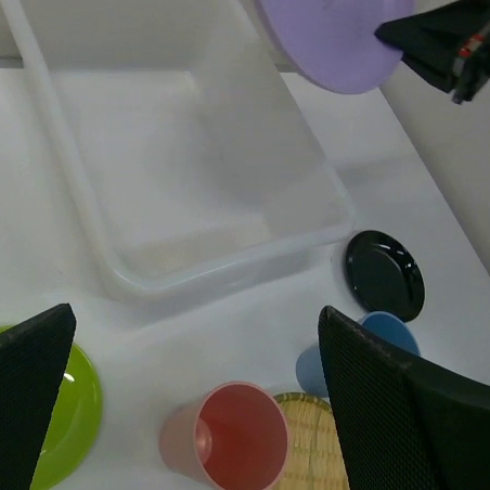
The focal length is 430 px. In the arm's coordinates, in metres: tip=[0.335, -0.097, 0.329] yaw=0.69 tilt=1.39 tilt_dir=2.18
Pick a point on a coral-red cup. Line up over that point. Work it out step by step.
Coral-red cup: pixel (226, 439)
Where the gripper would land: (74, 422)
Offset right in the picture: about 0.142 m
Offset up in the picture: about -0.010 m
Picture right, in the arm's axes = (cos(yaw), sin(yaw)) = (cos(0.69), sin(0.69)) = (0.771, 0.637)
Picture up, in the arm's axes = (-sin(yaw), cos(yaw)) = (-0.637, 0.771)
Move = offset right * picture right + offset up * picture up = 0.142 * (0.771, 0.637) + (-0.010) * (-0.637, 0.771) = (0.116, 0.083) m
New position = tip + move = (0.335, -0.097) + (0.116, 0.083) = (0.451, -0.014) m
Distance to move = sqrt(0.116^2 + 0.083^2) = 0.143 m
Already lined up (within 0.02 m)? 0.143 >= 0.02, so no
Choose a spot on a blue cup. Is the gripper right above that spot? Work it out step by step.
Blue cup: pixel (382, 324)
Where the gripper would land: (74, 422)
Offset right in the picture: about 0.297 m
Offset up in the picture: about 0.108 m
Picture right, in the arm's axes = (cos(yaw), sin(yaw)) = (cos(0.69), sin(0.69)) = (0.771, 0.637)
Picture up, in the arm's axes = (-sin(yaw), cos(yaw)) = (-0.637, 0.771)
Move = offset right * picture right + offset up * picture up = 0.297 * (0.771, 0.637) + 0.108 * (-0.637, 0.771) = (0.160, 0.272) m
New position = tip + move = (0.335, -0.097) + (0.160, 0.272) = (0.495, 0.175) m
Distance to move = sqrt(0.160^2 + 0.272^2) = 0.316 m
Lined up (within 0.02 m)? 0.316 >= 0.02, so no
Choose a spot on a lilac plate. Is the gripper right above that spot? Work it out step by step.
Lilac plate: pixel (326, 37)
Where the gripper would land: (74, 422)
Offset right in the picture: about 0.126 m
Offset up in the picture: about 0.283 m
Picture right, in the arm's axes = (cos(yaw), sin(yaw)) = (cos(0.69), sin(0.69)) = (0.771, 0.637)
Picture up, in the arm's axes = (-sin(yaw), cos(yaw)) = (-0.637, 0.771)
Move = offset right * picture right + offset up * picture up = 0.126 * (0.771, 0.637) + 0.283 * (-0.637, 0.771) = (-0.083, 0.298) m
New position = tip + move = (0.335, -0.097) + (-0.083, 0.298) = (0.252, 0.201) m
Distance to move = sqrt((-0.083)^2 + 0.298^2) = 0.309 m
Lined up (within 0.02 m)? 0.309 >= 0.02, so no
